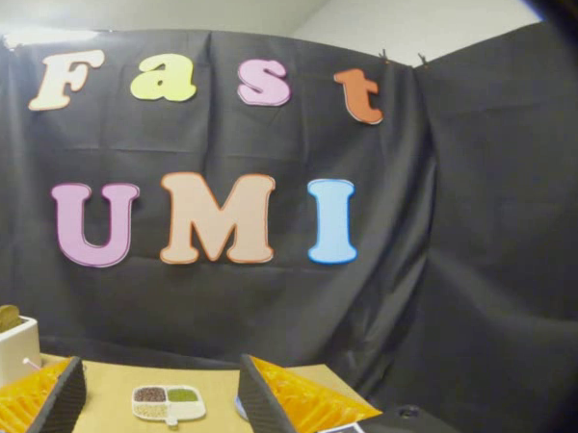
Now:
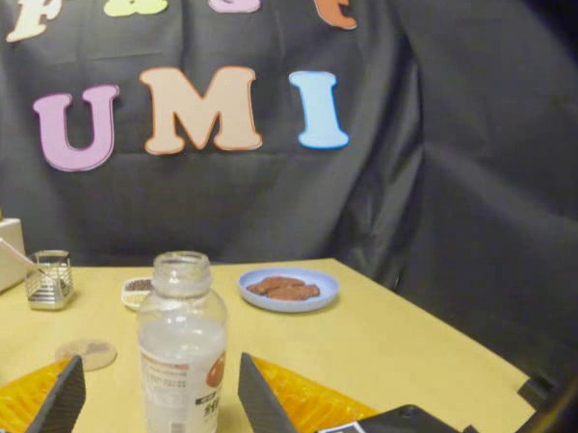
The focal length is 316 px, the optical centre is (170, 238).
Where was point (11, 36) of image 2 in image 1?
[33, 103]
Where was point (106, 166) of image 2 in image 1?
[120, 266]
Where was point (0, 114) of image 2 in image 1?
[18, 194]
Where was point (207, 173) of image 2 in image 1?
[217, 282]
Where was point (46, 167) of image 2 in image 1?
[62, 258]
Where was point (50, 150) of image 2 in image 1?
[66, 242]
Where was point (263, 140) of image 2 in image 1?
[274, 253]
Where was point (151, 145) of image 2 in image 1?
[166, 254]
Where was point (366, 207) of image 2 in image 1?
[363, 315]
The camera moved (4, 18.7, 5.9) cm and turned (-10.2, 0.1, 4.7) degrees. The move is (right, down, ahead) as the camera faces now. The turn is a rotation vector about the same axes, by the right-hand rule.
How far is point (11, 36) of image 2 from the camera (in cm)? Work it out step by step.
In image 1: (33, 103)
Lens distortion: too large to triangulate
Estimated depth ≈ 89.4 cm
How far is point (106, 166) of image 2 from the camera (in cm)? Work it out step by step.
In image 1: (120, 266)
Lens distortion: too large to triangulate
Estimated depth ≈ 92.9 cm
